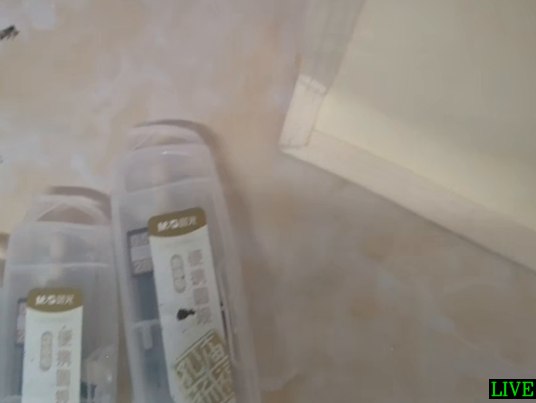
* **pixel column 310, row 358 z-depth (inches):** 6
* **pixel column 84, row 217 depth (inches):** 7
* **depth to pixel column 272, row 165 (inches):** 7
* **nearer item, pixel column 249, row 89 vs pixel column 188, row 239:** pixel column 188, row 239
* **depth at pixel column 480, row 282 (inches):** 7
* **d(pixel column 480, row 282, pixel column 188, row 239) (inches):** 4
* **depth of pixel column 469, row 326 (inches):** 6
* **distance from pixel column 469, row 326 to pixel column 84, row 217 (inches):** 6
